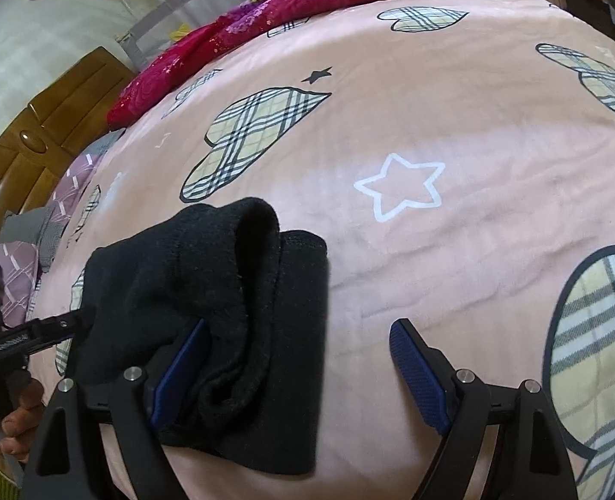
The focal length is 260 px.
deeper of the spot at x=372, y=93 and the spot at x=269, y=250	The spot at x=372, y=93
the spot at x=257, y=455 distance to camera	0.09 m
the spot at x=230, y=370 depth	0.10 m
